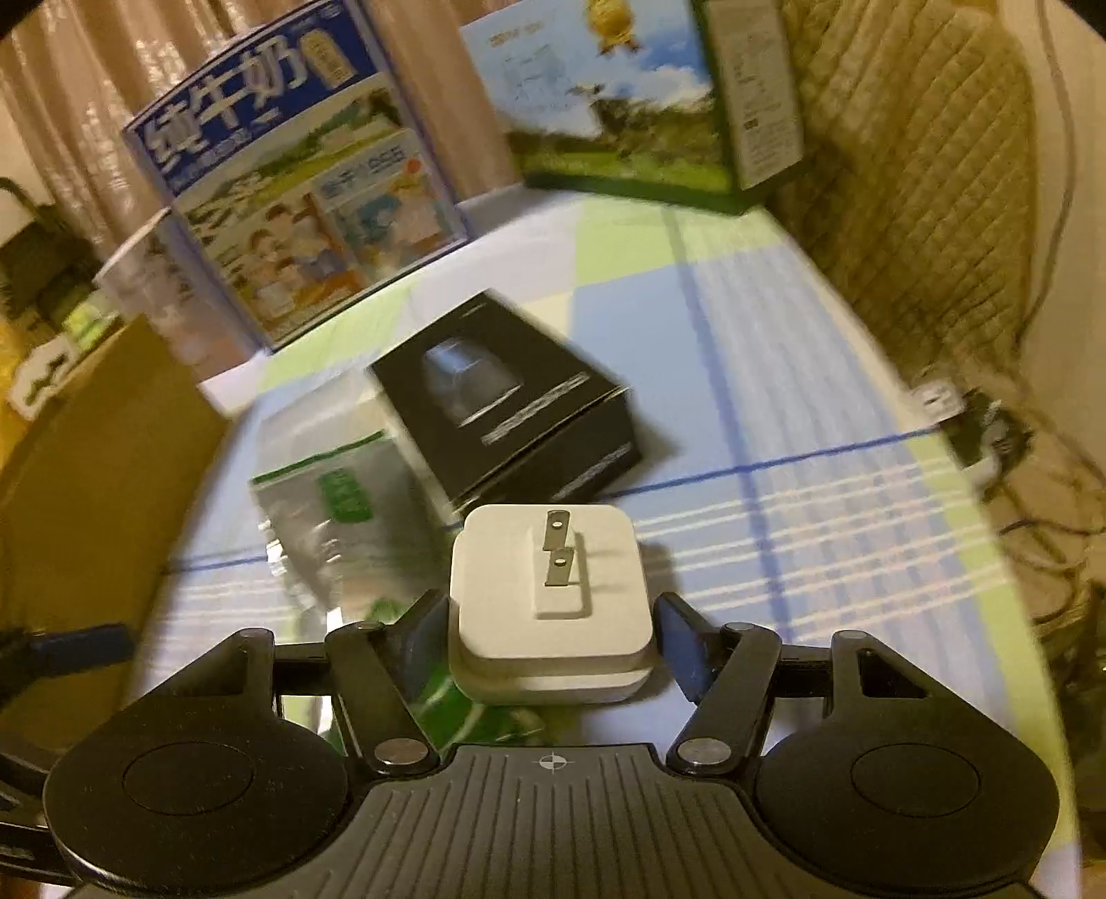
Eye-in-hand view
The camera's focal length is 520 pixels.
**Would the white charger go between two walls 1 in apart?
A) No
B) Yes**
A

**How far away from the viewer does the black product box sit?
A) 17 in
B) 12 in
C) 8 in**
C

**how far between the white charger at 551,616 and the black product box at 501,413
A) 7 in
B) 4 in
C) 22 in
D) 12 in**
B

